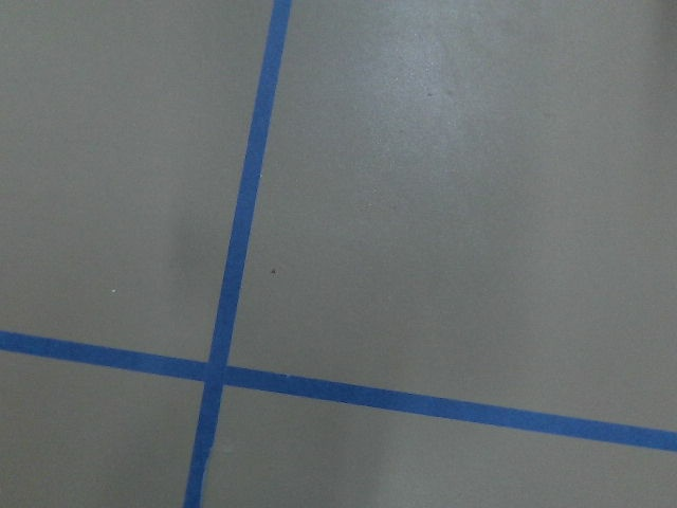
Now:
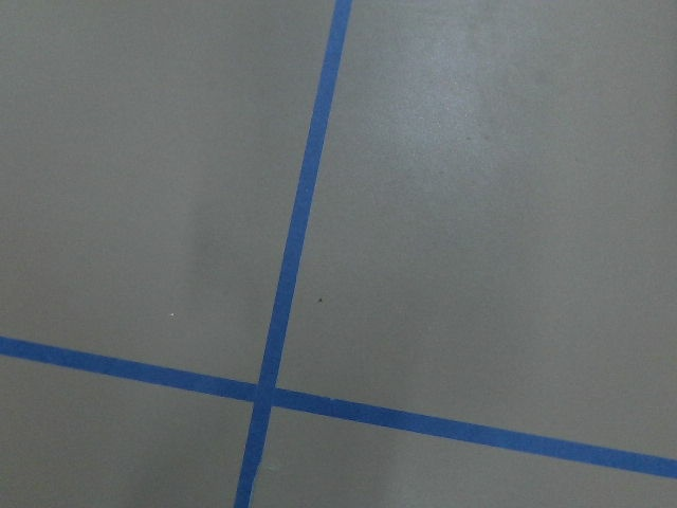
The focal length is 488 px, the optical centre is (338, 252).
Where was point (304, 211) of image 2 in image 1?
[253, 176]
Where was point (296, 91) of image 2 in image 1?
[243, 46]
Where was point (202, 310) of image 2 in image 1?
[146, 285]
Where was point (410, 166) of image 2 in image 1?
[368, 125]
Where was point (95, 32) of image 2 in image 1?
out of view
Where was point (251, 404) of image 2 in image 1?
[201, 384]
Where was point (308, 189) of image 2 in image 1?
[258, 153]
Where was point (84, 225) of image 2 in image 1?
[15, 198]
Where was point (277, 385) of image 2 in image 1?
[228, 363]
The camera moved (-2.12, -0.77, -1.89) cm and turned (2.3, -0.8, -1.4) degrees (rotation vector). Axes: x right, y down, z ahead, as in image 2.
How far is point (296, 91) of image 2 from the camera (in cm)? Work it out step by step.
In image 1: (243, 46)
Lens distortion: small
With the camera's turn undone = (243, 46) rotated by (-2.3, 0.8, 1.4) degrees = (256, 67)
Parallax in x = 256 - 296 = -40 px
Pixels from centre = 256 - 338 = -82 px
Depth = (focal length × move right - pixels from centre × move ahead) / parallax = (488 × (-2.12) - (-82) × (-1.89)) / (-40) = (-1034.56 - 154.98) / (-40) = -1189.54 / (-40) = 29.7 cm
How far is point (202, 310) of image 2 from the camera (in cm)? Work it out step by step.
In image 1: (146, 285)
Lens distortion: small
With the camera's turn undone = (146, 285) rotated by (-2.3, 0.8, 1.4) degrees = (152, 300)
Parallax in x = 152 - 202 = -50 px
Pixels from centre = 152 - 338 = -186 px
Depth = (focal length × move right - pixels from centre × move ahead) / parallax = (488 × (-2.12) - (-186) × (-1.89)) / (-50) = (-1034.56 - 351.54) / (-50) = -1386.1 / (-50) = 27.7 cm
